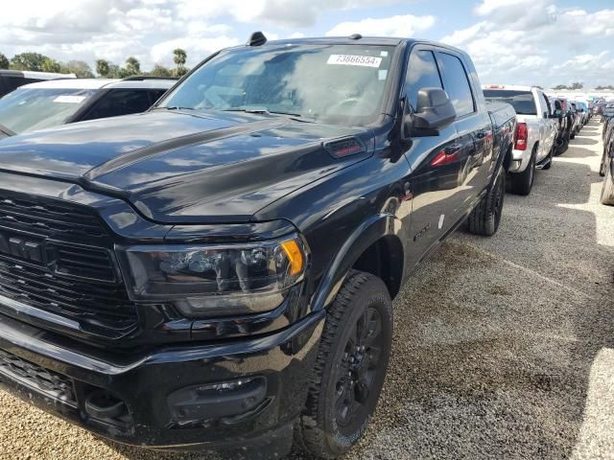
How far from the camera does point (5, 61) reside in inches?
1908

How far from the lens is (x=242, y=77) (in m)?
3.24

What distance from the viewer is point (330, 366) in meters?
1.96

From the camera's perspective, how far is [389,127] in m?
2.63

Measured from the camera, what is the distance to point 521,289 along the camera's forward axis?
173 inches

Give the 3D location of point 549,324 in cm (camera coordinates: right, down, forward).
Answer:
(186, 73, 374)

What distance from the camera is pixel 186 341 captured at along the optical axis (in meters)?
1.59

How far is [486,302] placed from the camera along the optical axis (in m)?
4.12

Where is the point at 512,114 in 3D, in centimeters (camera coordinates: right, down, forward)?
(259, -146, 614)

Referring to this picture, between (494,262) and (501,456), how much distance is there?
9.92 feet

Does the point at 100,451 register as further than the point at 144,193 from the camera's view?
Yes

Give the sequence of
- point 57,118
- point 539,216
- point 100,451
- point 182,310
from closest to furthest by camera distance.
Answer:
point 182,310 → point 100,451 → point 57,118 → point 539,216

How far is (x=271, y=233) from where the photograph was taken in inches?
63.4

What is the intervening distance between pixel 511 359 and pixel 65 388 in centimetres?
267

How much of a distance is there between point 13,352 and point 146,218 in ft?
2.59

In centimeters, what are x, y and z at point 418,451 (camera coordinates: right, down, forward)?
(54, 108, 237)

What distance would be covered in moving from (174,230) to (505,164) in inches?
207

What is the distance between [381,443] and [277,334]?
3.78 ft

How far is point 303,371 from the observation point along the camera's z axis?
177 centimetres

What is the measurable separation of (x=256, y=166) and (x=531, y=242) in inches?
191

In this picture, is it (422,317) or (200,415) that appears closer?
(200,415)

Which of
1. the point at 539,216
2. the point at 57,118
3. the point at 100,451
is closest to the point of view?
the point at 100,451

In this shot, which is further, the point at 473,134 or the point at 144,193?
the point at 473,134
